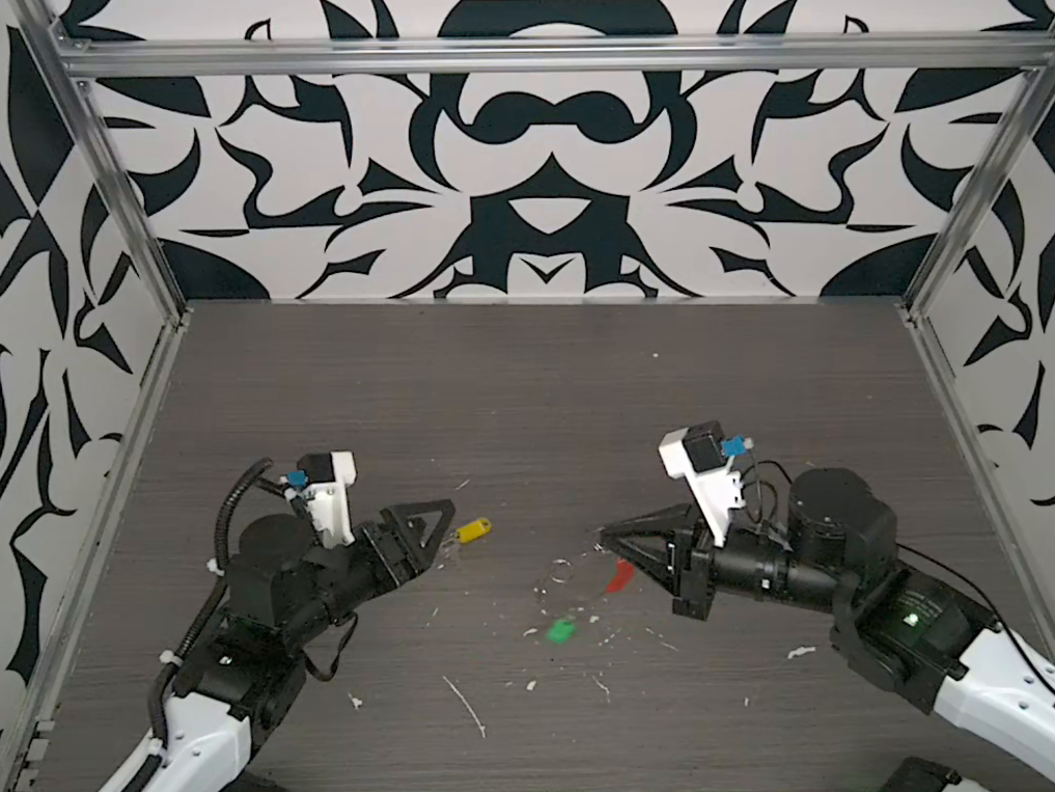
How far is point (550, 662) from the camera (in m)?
0.877
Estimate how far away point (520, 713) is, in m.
0.850
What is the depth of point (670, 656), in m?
0.888
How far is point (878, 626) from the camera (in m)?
0.548
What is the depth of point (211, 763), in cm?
54.3
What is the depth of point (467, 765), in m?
0.813
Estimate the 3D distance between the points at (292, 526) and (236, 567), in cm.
5.4
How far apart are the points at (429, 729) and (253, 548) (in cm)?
34.9
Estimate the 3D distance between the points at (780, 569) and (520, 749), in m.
0.372
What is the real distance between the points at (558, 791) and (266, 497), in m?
0.420
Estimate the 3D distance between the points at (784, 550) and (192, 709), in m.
0.454
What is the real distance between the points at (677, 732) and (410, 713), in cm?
28.6
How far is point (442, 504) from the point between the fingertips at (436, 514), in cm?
4.0
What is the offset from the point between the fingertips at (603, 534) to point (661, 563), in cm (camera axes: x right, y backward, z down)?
4.8, 1.2, 2.3
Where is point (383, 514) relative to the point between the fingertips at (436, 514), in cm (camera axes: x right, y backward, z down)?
-4.0, 7.8, -1.3
